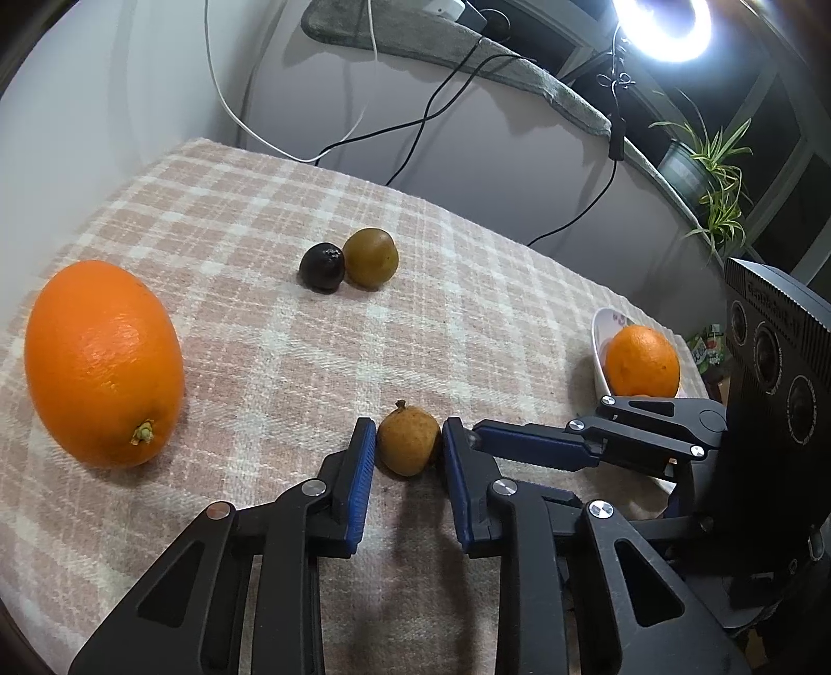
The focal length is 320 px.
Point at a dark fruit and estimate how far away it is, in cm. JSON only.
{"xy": [322, 266], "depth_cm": 16.1}
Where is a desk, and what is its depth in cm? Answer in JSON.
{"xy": [467, 322], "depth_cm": 20.5}
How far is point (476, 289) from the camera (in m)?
0.234
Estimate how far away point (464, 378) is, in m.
0.177
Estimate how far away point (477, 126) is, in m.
0.353
